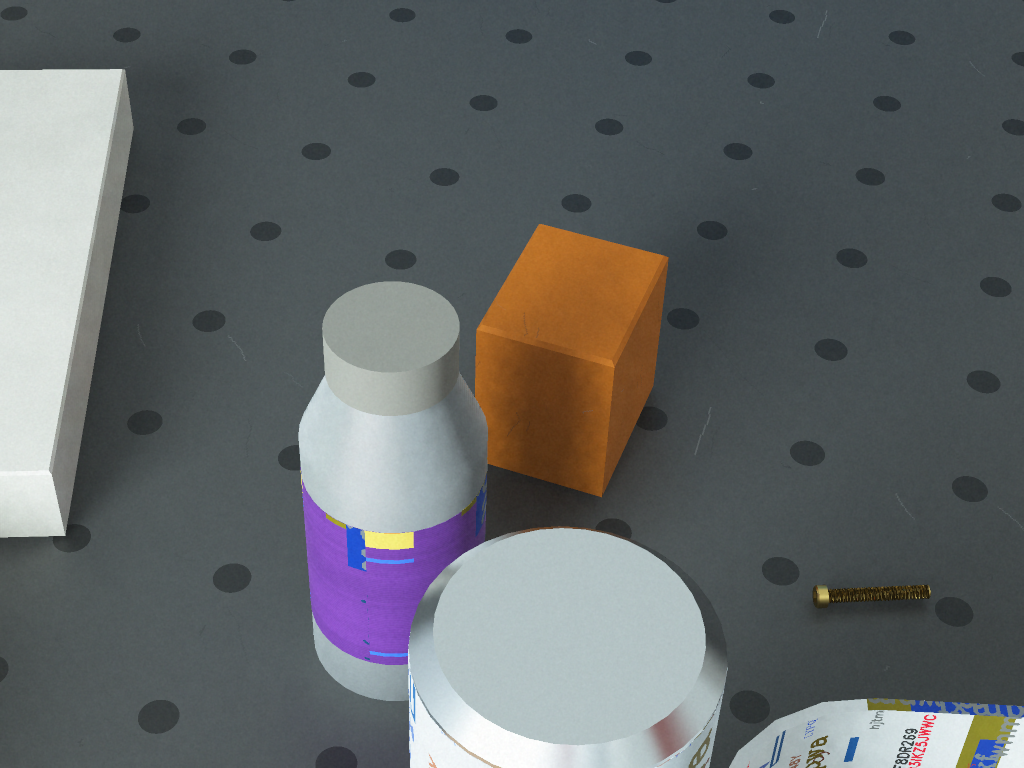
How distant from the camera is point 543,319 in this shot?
0.464 m

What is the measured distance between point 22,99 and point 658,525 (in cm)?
26.2

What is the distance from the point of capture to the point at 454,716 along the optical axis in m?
0.274

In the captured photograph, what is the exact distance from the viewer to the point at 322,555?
0.409m

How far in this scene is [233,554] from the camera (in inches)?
18.48

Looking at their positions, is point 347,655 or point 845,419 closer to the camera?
point 347,655

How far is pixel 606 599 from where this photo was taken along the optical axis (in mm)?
290

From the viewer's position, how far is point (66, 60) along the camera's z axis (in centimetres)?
64.0

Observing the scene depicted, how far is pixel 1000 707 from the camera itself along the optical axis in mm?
389

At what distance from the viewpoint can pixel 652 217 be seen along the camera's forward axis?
0.582m

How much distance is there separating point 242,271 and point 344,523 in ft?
0.597

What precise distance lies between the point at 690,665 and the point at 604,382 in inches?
7.21

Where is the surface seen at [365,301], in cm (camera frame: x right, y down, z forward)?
(-3.2, -1.8, 38.3)

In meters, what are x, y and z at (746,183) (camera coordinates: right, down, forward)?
(0.081, -0.069, 0.598)

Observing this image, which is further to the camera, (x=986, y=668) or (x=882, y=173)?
(x=882, y=173)

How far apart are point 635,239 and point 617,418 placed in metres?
0.113

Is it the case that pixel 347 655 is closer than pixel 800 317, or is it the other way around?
pixel 347 655
